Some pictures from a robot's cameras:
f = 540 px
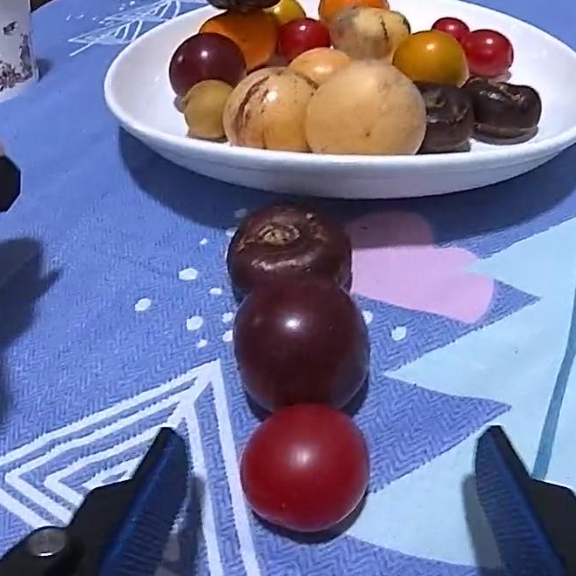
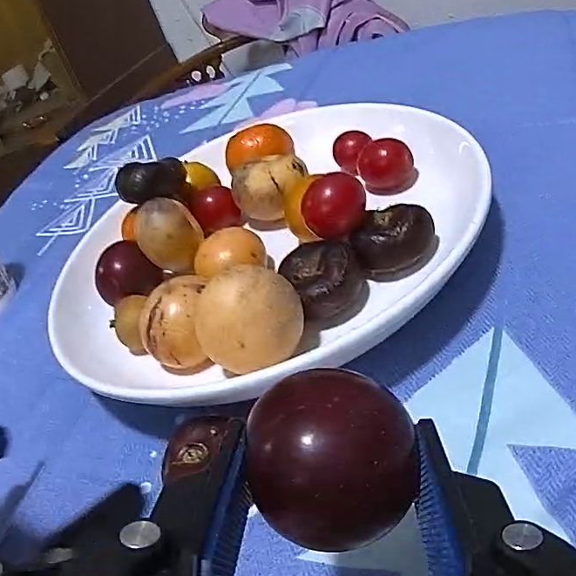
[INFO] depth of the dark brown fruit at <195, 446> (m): 0.202
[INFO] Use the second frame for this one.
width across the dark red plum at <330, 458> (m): 0.036
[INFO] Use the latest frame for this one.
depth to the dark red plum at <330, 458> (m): 0.099
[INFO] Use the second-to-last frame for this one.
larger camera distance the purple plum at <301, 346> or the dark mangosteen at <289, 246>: dark mangosteen
